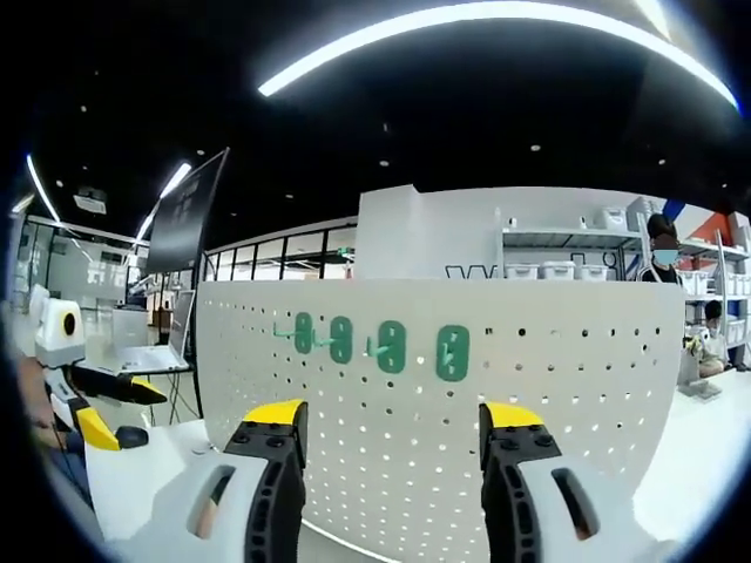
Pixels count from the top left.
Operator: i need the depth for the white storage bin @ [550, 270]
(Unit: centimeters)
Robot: ~171.2 cm
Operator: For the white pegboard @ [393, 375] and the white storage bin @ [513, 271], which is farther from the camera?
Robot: The white storage bin
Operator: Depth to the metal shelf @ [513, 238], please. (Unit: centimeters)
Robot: ~203.4 cm
